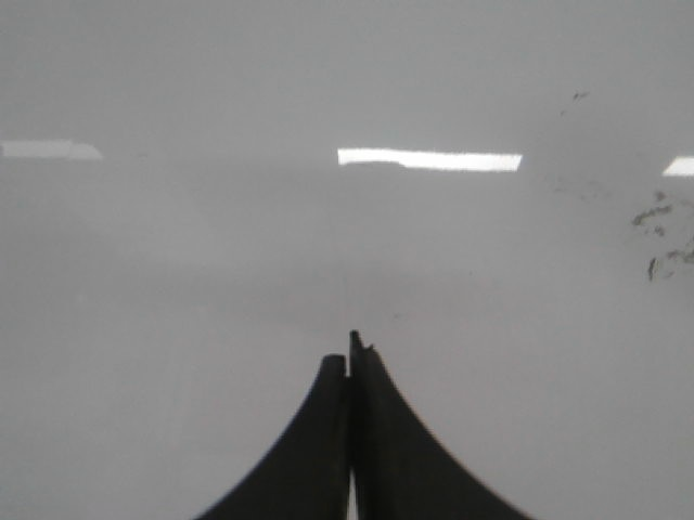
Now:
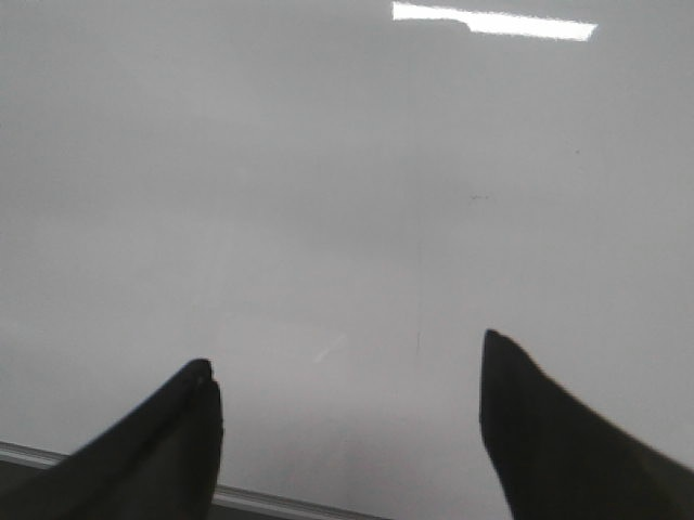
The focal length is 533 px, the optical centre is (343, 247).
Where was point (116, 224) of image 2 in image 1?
[84, 368]
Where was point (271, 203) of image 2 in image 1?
[224, 335]
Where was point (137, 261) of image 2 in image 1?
[102, 400]
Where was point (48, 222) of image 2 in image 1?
[20, 371]
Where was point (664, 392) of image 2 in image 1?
[582, 477]
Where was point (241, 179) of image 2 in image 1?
[197, 317]
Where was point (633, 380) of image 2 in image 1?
[554, 469]
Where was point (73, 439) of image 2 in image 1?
out of view
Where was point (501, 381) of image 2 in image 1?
on the gripper
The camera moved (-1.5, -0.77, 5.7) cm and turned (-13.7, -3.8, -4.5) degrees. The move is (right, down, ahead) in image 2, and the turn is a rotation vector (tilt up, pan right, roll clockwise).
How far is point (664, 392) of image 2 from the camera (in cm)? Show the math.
Same point in image 1: (582, 477)
Lens distortion: small
Without the rotation = (582, 477) rotated by (13.7, 3.8, 4.5) degrees = (593, 360)
Parallax in x = 593 - 664 = -71 px
Pixels from centre = 593 - 343 = 250 px
Depth = (focal length * move right - pixels from centre * move ahead) / parallax = (533 * (-1.5) - 250 * 5.7) / (-71) = (-799.5 - 1425) / (-71) = -2224.5 / (-71) = 31.3 cm
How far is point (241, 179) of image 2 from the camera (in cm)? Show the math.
Same point in image 1: (197, 317)
Lens distortion: small
Without the rotation = (197, 317) rotated by (13.7, 3.8, 4.5) degrees = (235, 179)
Parallax in x = 235 - 241 = -6 px, too small to triangulate
Depth ~ 30.9 cm
